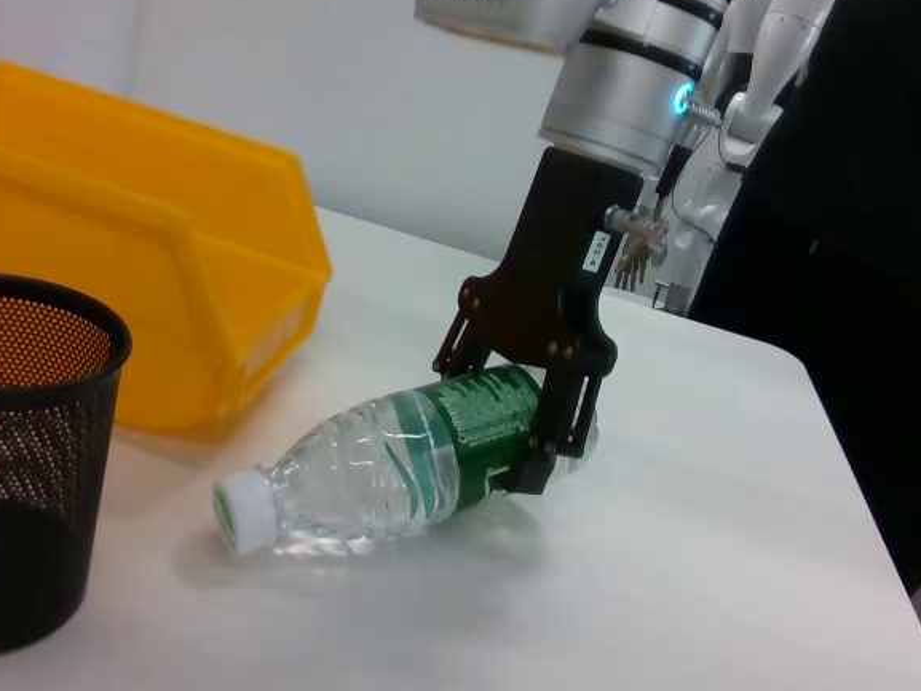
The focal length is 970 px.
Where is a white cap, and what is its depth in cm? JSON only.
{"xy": [245, 500], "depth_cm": 38.0}
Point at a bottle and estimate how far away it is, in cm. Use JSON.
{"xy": [411, 458], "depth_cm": 40.7}
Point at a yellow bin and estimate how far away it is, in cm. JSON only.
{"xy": [181, 221], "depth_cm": 40.7}
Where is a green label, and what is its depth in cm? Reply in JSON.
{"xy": [486, 410], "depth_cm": 42.7}
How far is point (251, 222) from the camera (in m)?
0.541
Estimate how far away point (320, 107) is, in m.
0.839
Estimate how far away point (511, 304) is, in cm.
43.2
